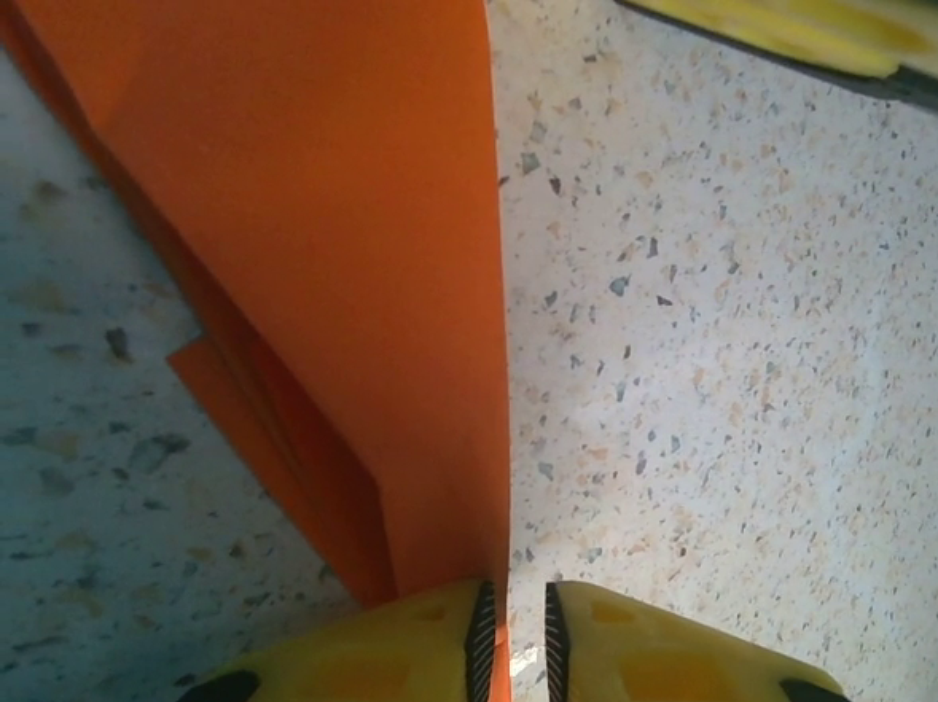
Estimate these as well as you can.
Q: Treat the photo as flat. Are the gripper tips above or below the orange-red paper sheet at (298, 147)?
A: In the photo, the gripper tips are below the orange-red paper sheet at (298, 147).
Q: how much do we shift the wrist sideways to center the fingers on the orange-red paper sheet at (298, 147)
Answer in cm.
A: Around 2.4 centimeters left.
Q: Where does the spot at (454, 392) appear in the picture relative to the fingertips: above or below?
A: In the picture, the spot at (454, 392) is above the fingertips.
